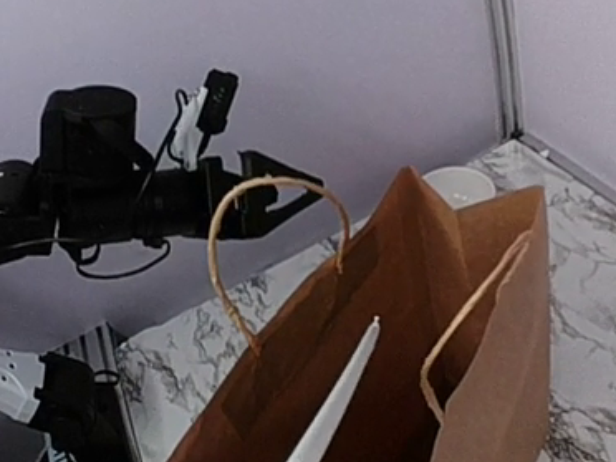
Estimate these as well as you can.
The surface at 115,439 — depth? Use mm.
622 mm
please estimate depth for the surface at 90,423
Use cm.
55.7 cm
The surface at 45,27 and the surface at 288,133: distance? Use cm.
35.5 cm
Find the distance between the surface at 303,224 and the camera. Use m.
0.862 m
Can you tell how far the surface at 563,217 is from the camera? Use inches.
28.9 in
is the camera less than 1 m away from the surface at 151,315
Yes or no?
yes
